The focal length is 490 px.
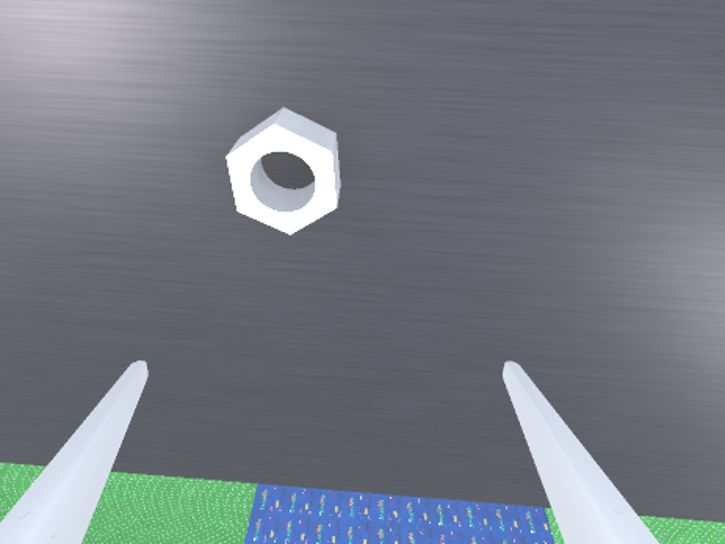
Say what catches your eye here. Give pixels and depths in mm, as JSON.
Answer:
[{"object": "nut", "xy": [273, 196], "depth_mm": 192}]

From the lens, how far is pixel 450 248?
217mm

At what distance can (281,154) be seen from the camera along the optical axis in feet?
0.635

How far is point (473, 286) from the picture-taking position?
0.228m

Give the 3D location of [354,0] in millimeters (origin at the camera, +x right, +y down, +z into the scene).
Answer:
(-3, -92, 162)

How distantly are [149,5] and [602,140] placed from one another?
172 millimetres

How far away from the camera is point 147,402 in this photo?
0.281m

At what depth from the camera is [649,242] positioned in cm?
21.2

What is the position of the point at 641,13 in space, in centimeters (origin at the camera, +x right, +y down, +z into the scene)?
(9.2, -8.6, 16.2)

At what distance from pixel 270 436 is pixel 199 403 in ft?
0.151

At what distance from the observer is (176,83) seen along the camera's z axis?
17.9cm

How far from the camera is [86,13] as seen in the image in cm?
16.5

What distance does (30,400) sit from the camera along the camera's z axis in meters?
0.284

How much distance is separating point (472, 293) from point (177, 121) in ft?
0.482
